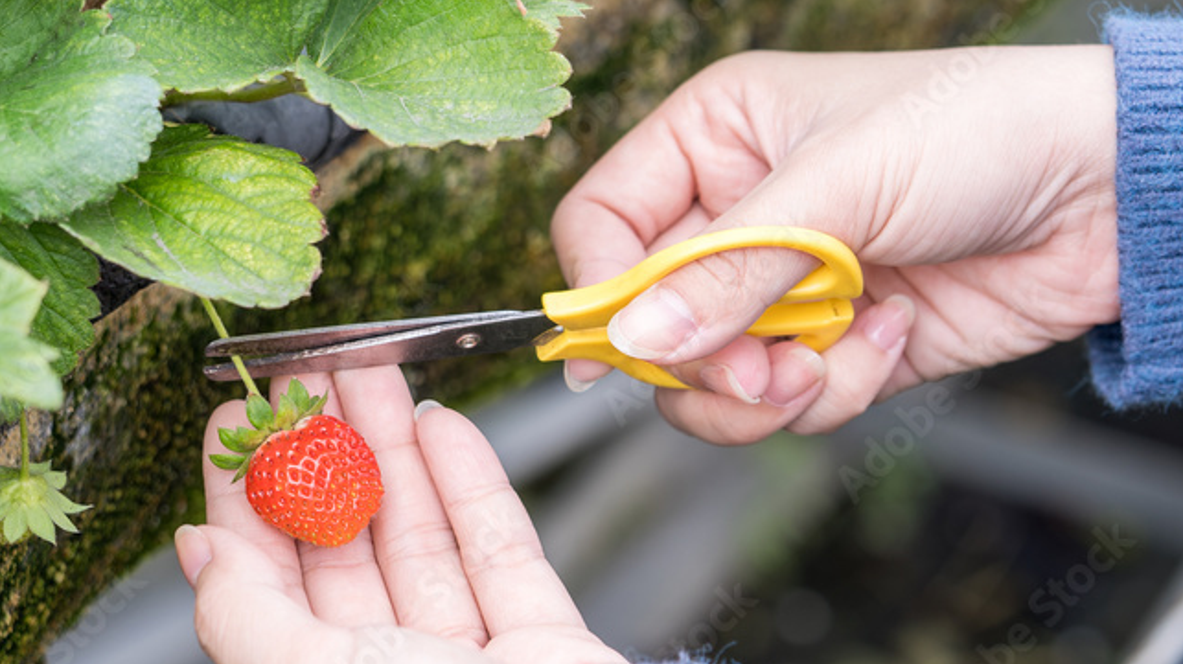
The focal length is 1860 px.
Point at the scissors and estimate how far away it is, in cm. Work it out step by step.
Position in the image: (563, 320)
Edge pixels: (205, 370), (856, 282)
Span in the image = sqrt((856 - 205)^2 + (370 - 282)^2) = 657 px
True span: about 16.8 cm
Distance = focal length * true span / span in the image = 1860 * 16.8 / 657 = 47.6 cm
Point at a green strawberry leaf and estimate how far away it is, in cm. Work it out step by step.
Position in the image: (363, 35)
Edge pixels: (109, 10), (565, 65)
Span in the image = sqrt((565 - 109)^2 + (65 - 10)^2) = 459 px
True span: about 10.1 cm
Distance = focal length * true span / span in the image = 1860 * 10.1 / 459 = 40.9 cm
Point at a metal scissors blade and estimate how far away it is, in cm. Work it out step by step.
Position in the image: (378, 343)
Edge pixels: (205, 357), (558, 328)
Span in the image = sqrt((558 - 205)^2 + (357 - 328)^2) = 354 px
True span: about 8.9 cm
Distance = focal length * true span / span in the image = 1860 * 8.9 / 354 = 46.8 cm
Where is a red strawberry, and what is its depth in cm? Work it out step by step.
Position in the image: (304, 468)
Edge pixels: (249, 414), (367, 525)
Span in the image = sqrt((367 - 249)^2 + (525 - 414)^2) = 162 px
True span: about 3.8 cm
Distance = focal length * true span / span in the image = 1860 * 3.8 / 162 = 43.6 cm
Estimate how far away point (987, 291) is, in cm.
57.9
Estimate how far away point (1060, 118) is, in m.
0.522
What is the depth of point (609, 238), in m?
0.526
